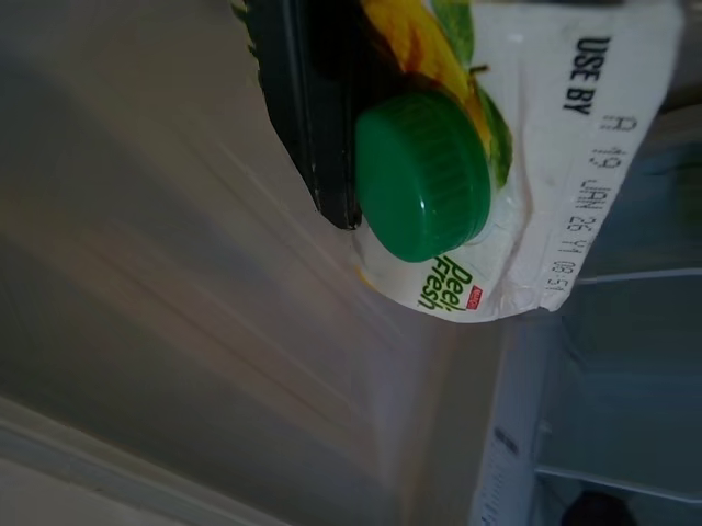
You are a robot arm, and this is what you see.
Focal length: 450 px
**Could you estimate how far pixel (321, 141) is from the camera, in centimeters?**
7.5 centimeters, roughly.

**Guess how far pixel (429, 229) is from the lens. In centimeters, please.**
Looks like 7.1 centimeters.

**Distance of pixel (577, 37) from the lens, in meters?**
Somewhere near 0.086 meters.

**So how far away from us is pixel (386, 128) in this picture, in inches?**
Pixel (386, 128) sits about 2.7 inches away.

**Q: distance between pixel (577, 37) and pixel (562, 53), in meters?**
~0.005 meters

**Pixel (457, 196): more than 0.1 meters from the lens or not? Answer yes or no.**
No.

